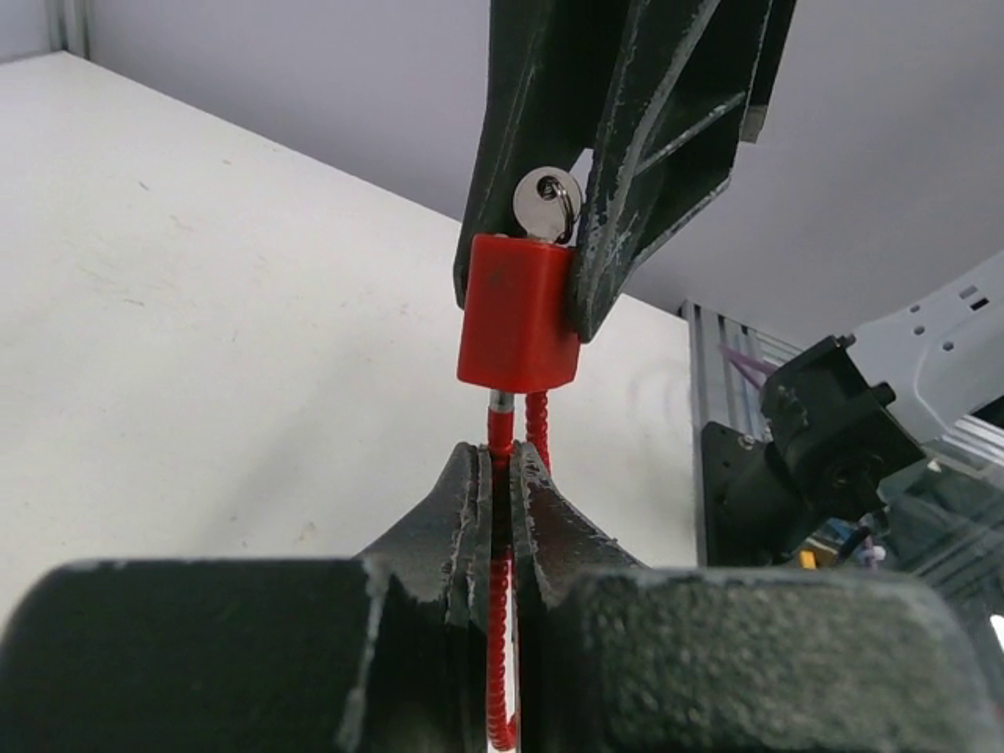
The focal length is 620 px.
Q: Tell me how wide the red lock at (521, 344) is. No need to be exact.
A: Roughly 2 centimeters.
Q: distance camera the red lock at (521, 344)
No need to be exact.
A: 12 centimeters, roughly.
